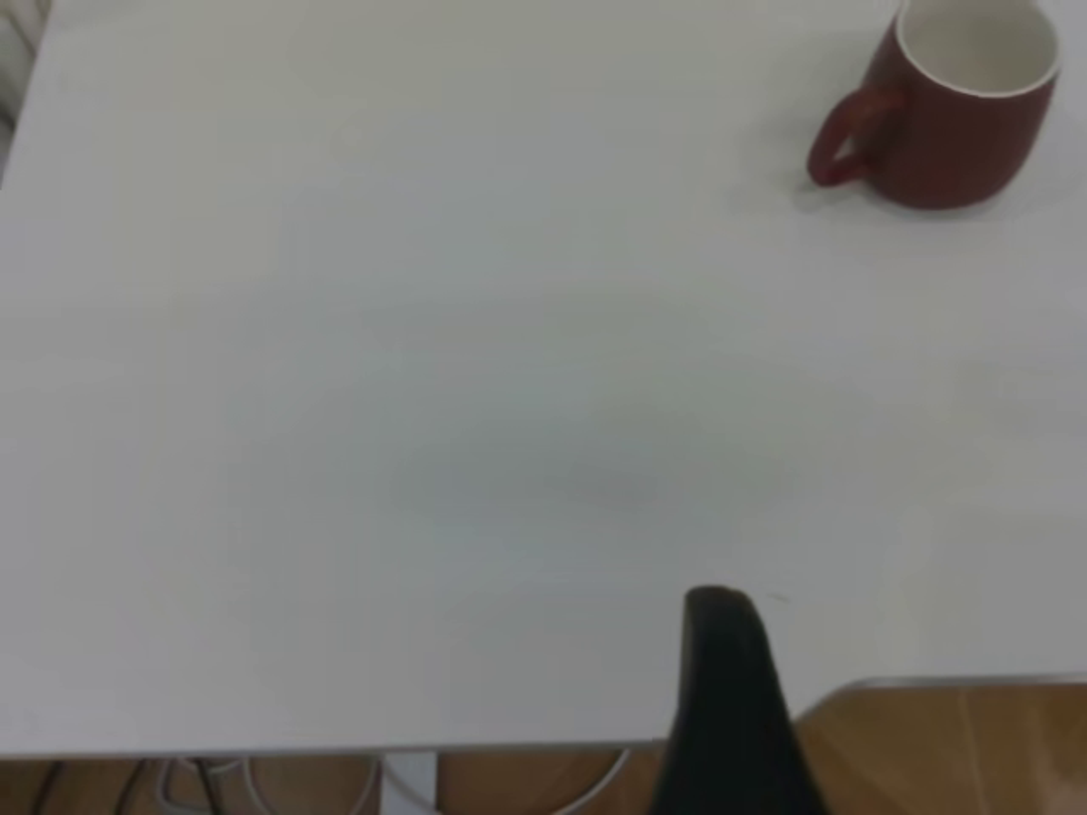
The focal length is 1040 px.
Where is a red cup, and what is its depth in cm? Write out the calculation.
Position in the image: (941, 123)
Opposite edges: (865, 79), (1042, 119)
Apparent size = √((1042 − 865)² + (119 − 79)²) = 181 px
True size ≈ 8.6 cm
Distance from the camera = focal length × true size / apparent size = 1040 × 8.6 / 181 = 49.4 cm
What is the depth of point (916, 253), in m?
0.55
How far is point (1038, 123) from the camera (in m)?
0.52
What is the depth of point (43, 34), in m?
0.65
